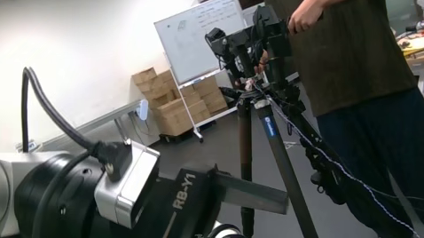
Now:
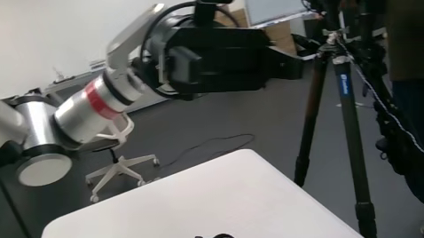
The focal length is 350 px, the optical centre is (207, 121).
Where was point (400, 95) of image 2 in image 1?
[324, 128]
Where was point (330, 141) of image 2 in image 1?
[273, 184]
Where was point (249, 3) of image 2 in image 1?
[174, 63]
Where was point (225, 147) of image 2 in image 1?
hidden
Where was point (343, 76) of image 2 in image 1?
[267, 119]
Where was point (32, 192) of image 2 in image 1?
out of view
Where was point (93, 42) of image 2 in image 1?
[17, 123]
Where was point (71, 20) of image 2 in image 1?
out of view
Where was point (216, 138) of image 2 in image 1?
hidden
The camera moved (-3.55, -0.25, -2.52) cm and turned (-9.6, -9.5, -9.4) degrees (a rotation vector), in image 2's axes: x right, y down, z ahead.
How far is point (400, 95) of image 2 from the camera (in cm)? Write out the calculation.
Match in image 1: (324, 128)
Lens distortion: small
Corrected for the turn = (324, 128) rotated by (9.6, 9.5, 9.4) degrees = (396, 93)
Disparity in x = 396 − 400 = -4 px, too small to triangulate
Depth ≈ 146.0 cm
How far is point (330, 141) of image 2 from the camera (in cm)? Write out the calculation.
Match in image 1: (273, 184)
Lens distortion: small
Corrected for the turn = (273, 184) rotated by (9.6, 9.5, 9.4) degrees = (327, 141)
Disparity in x = 327 − 330 = -3 px, too small to triangulate
Depth ≈ 272.4 cm
